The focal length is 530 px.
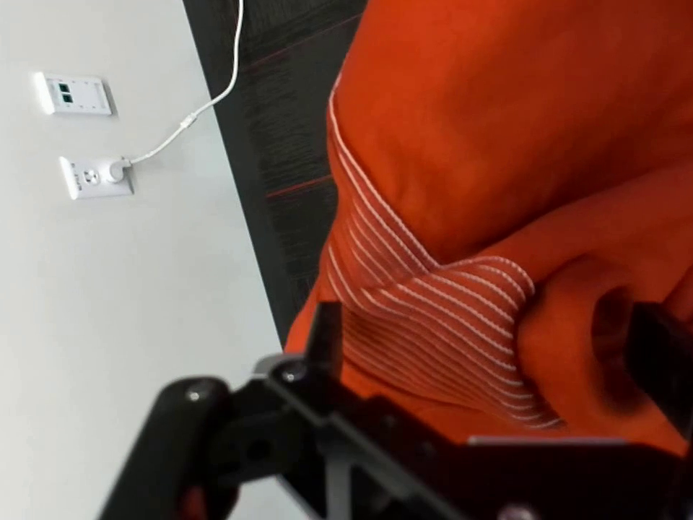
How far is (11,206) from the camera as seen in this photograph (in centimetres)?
87.1

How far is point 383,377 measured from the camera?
0.561ft

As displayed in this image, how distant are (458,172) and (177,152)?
43.40 inches

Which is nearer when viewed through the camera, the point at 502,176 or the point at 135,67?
the point at 502,176

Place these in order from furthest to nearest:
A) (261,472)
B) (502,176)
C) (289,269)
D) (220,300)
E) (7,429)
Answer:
1. (289,269)
2. (220,300)
3. (7,429)
4. (502,176)
5. (261,472)

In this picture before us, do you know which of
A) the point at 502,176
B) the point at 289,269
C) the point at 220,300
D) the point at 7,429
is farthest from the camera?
the point at 289,269

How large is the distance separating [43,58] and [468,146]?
1023 mm

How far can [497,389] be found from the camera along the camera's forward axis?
15.0 cm

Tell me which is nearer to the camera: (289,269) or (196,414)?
(196,414)

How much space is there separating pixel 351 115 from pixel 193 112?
1146mm

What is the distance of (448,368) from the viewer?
0.513ft

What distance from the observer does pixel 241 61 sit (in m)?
1.341

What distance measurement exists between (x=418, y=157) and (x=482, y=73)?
3.0 centimetres

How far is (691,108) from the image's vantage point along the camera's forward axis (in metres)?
0.219

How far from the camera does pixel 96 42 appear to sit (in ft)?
3.423

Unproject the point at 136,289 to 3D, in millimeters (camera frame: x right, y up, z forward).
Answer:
(-391, -56, 1019)

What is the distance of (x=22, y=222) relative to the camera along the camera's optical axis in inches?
34.58

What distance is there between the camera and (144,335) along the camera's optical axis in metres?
1.019

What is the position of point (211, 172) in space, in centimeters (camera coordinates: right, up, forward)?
(-30.6, 19.9, 124.0)

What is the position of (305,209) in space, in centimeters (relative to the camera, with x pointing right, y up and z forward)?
(-9.9, 12.6, 132.0)

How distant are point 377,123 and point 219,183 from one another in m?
1.144

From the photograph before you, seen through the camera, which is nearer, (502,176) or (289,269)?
(502,176)

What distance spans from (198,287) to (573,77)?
106.7 cm
